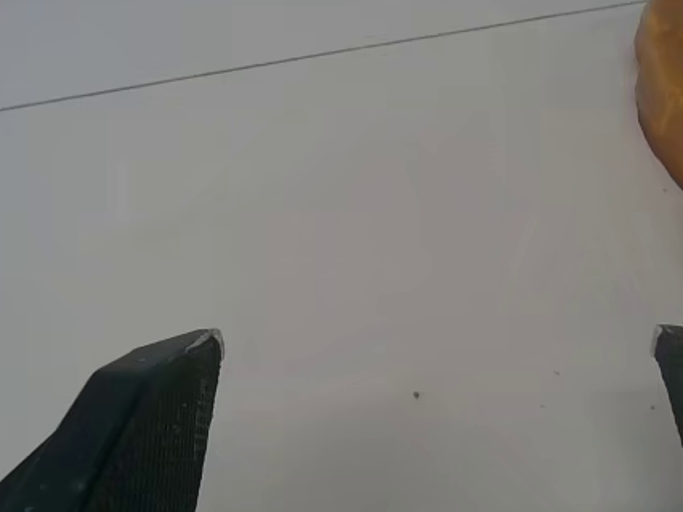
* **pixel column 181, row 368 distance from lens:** 3.4 in
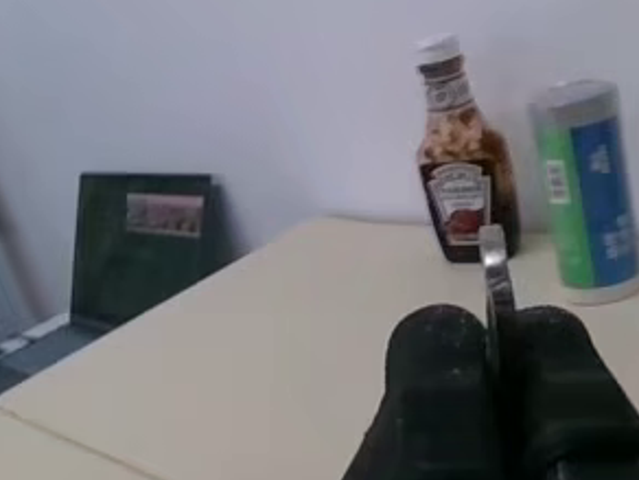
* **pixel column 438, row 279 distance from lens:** 28.9 in
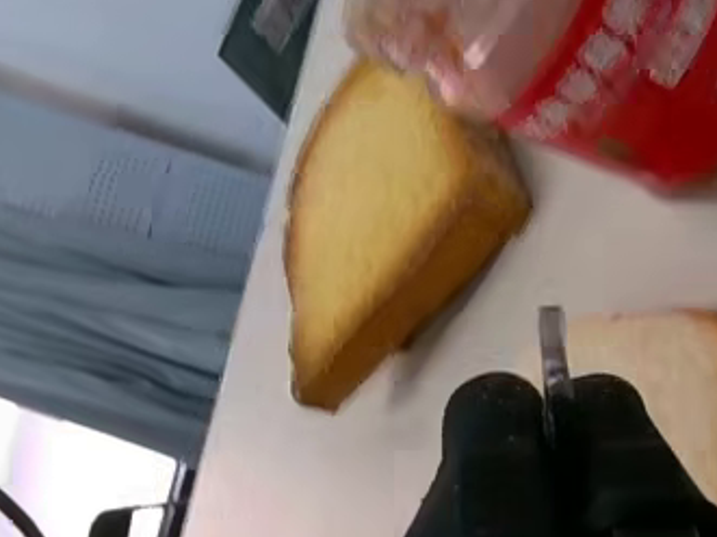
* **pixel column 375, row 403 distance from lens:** 13.8 in
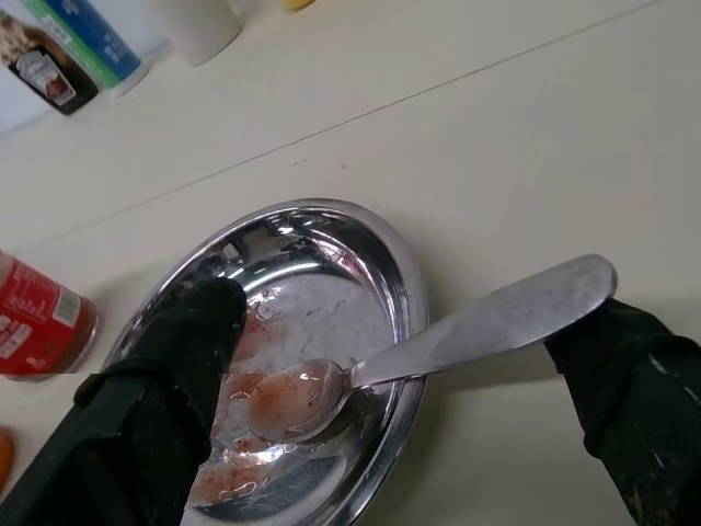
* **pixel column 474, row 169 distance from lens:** 7.5 in
